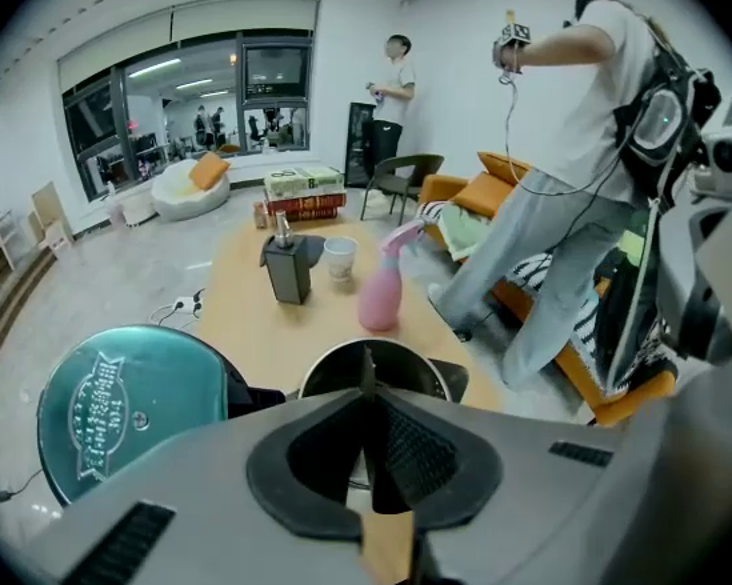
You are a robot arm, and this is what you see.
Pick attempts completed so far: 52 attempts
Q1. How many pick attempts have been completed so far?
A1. 52 attempts

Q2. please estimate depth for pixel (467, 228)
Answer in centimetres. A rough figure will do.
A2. 105

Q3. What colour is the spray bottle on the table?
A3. Pink

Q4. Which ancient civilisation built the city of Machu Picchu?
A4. Machu Picchu was built by the Inca.

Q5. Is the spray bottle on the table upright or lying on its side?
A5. Upright

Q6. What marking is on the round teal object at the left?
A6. It has a pale banner-shaped design with lettering on it.

